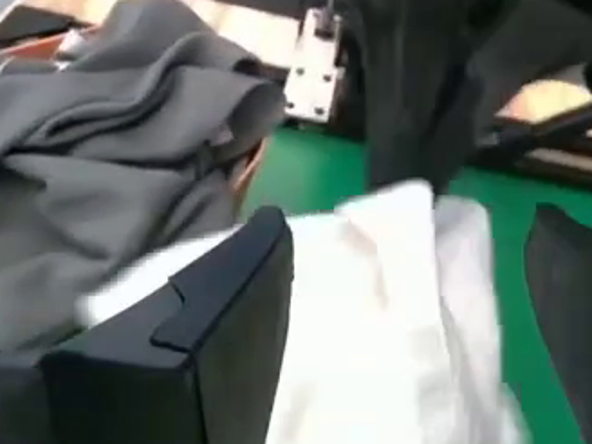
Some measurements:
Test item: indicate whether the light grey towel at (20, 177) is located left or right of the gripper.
My answer: left.
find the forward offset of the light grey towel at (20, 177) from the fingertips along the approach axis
Still 0.218 meters.
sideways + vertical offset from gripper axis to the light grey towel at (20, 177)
Go 0.208 meters to the left and 0.085 meters down.
